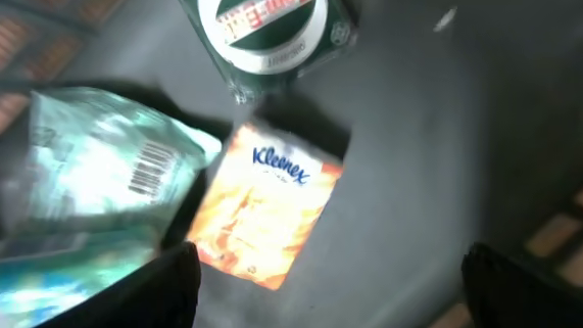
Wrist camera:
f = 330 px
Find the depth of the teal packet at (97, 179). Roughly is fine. Looks like 147 millimetres.
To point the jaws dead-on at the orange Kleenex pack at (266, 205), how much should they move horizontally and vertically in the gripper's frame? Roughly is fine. Move the gripper 29 millimetres left and 23 millimetres down.
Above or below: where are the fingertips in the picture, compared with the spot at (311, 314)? The fingertips appear above the spot at (311, 314) in the picture.
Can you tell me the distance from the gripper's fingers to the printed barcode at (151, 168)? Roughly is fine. I'd put it at 103 millimetres.
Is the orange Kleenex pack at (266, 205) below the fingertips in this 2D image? No.
